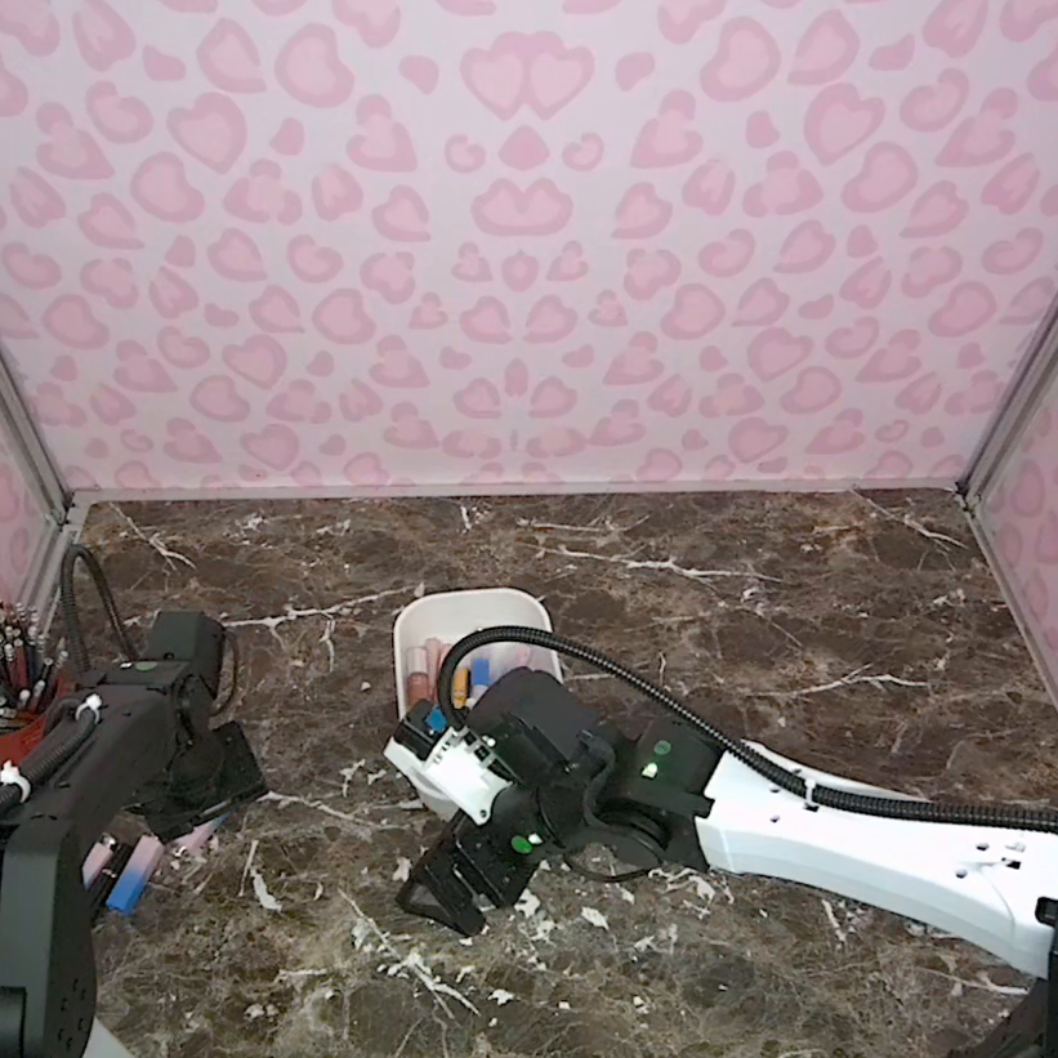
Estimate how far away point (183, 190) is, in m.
0.971
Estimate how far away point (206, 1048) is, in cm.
82.2
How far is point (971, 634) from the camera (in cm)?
109.4
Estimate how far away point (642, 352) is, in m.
1.125
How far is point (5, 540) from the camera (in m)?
1.177
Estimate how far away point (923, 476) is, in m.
1.272
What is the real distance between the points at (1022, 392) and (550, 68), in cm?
67.7
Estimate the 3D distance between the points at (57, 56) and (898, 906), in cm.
95.0
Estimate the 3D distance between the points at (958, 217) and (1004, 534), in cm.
44.1
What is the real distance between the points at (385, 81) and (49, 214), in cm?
37.4
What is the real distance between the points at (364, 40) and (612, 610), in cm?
63.9
